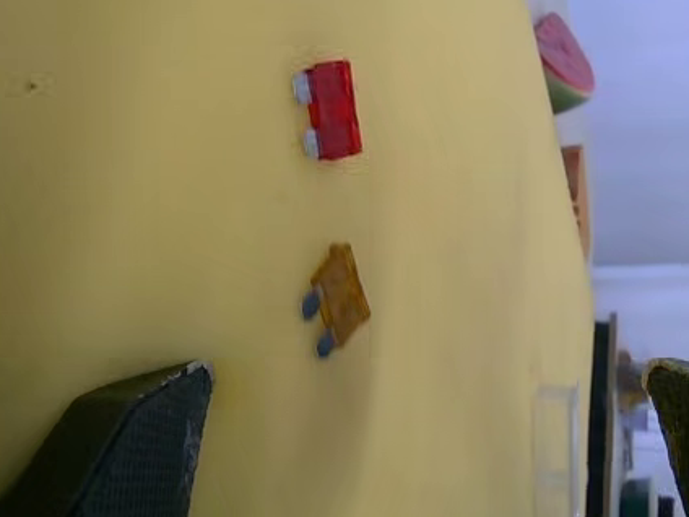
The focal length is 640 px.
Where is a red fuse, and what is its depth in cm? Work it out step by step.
Position in the image: (330, 108)
Edge pixels: (319, 63), (334, 160)
Span in pixels = √((334 - 319)² + (160 - 63)²) = 98 px
True span ≈ 1.8 cm
Distance from the camera = focal length × true span / span in pixels = 640 × 1.8 / 98 = 11.8 cm
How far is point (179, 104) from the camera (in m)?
0.09
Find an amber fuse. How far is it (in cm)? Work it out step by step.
Position in the image: (338, 298)
Edge pixels: (321, 263), (345, 343)
Span in pixels = √((345 - 321)² + (343 - 263)²) = 84 px
True span ≈ 1.8 cm
Distance from the camera = focal length × true span / span in pixels = 640 × 1.8 / 84 = 13.7 cm
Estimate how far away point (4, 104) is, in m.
0.07
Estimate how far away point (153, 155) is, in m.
0.09
